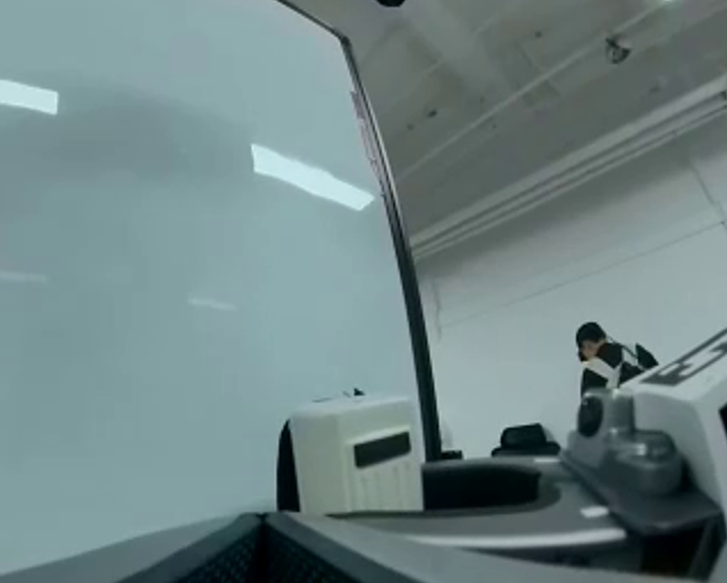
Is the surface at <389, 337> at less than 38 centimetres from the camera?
yes
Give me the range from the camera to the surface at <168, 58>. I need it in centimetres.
21.5 centimetres
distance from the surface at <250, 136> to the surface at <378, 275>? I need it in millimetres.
153 millimetres
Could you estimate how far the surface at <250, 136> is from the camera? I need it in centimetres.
24.7 centimetres
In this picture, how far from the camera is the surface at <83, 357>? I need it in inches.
4.8 inches
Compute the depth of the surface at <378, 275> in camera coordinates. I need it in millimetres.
304 millimetres
